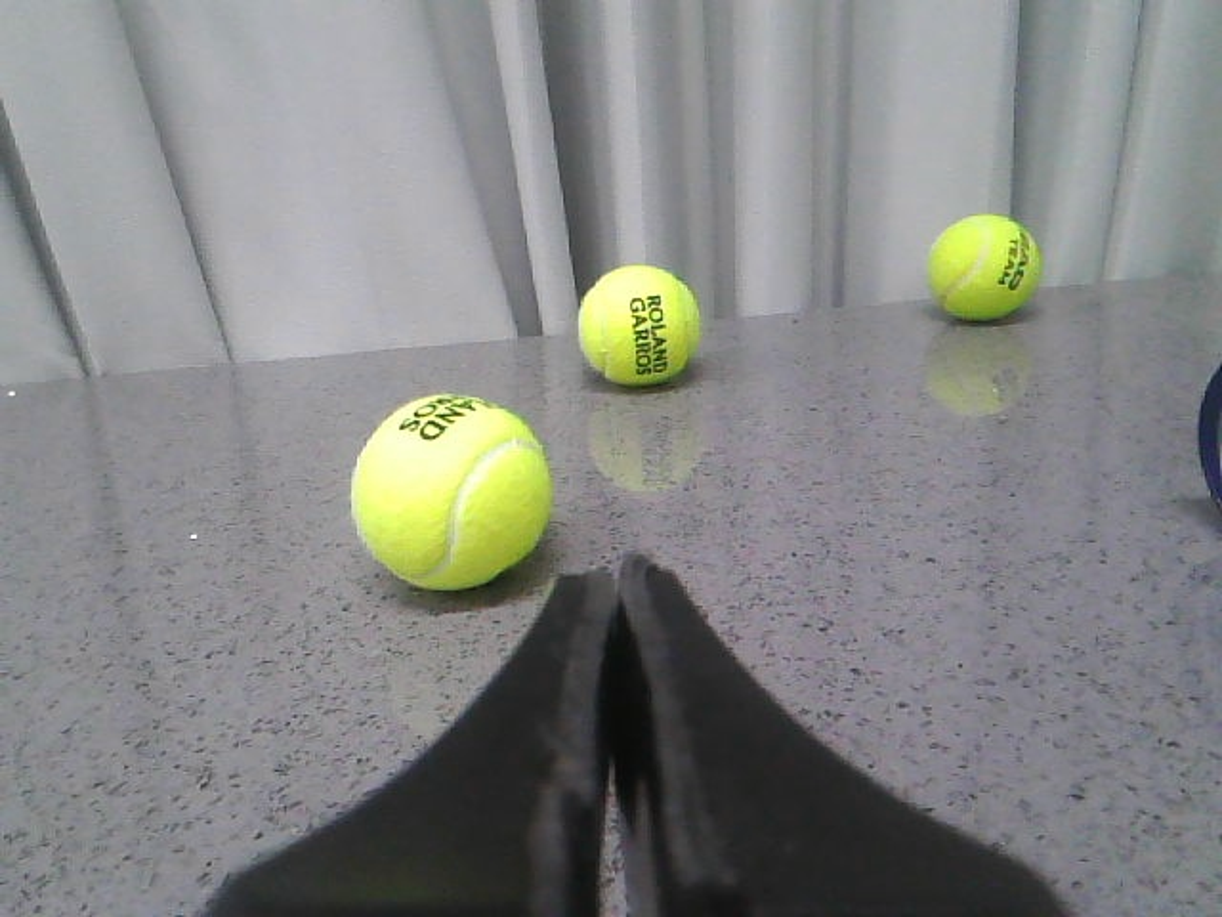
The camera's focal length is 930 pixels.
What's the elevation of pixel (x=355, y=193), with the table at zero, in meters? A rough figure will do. Its height is 0.11 metres.
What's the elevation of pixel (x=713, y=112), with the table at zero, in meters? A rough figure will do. It's 0.14 metres up.
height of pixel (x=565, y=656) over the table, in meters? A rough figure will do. It's 0.11 metres up.
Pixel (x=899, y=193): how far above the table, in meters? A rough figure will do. It's 0.07 metres up.
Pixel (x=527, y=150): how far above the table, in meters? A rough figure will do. Its height is 0.12 metres.
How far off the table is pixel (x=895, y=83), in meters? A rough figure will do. Its height is 0.14 metres.
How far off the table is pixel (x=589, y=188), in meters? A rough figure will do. Its height is 0.09 metres.
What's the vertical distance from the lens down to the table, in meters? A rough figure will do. The camera is at 0.17 metres.
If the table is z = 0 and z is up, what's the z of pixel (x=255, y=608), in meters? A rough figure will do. Its height is 0.00 metres.
